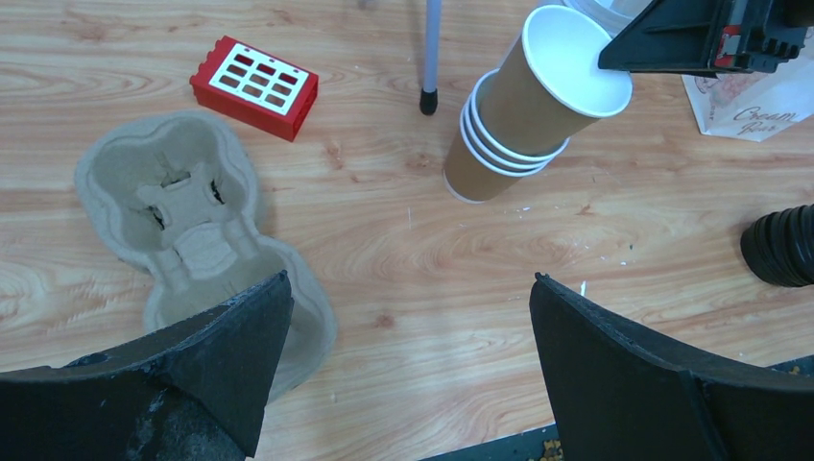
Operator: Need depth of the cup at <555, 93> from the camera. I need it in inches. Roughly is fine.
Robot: 10
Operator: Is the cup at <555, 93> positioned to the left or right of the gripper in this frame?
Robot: right
